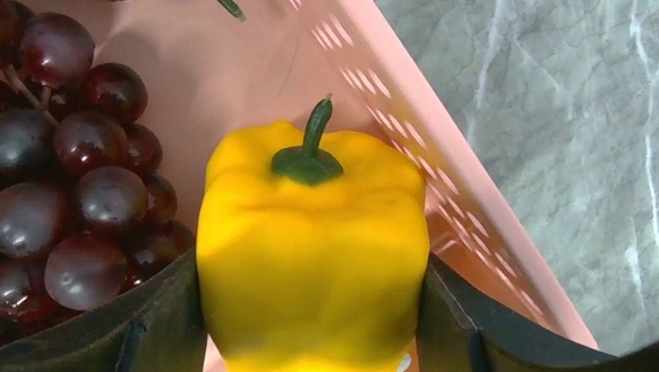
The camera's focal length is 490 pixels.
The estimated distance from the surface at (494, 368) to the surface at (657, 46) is 175 millimetres.
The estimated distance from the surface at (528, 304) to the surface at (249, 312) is 82 millimetres.
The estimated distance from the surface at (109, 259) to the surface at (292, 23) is 99 millimetres.
